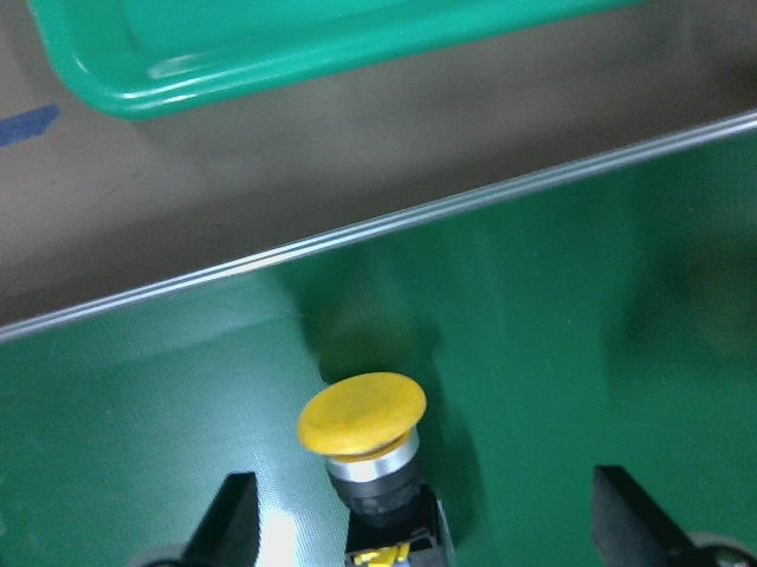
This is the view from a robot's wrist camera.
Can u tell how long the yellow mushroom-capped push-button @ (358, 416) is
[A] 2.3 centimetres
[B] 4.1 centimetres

[B] 4.1 centimetres

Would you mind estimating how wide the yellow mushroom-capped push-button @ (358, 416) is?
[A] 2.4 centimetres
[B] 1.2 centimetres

[A] 2.4 centimetres

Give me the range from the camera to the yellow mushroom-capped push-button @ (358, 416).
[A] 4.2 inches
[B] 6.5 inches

[B] 6.5 inches

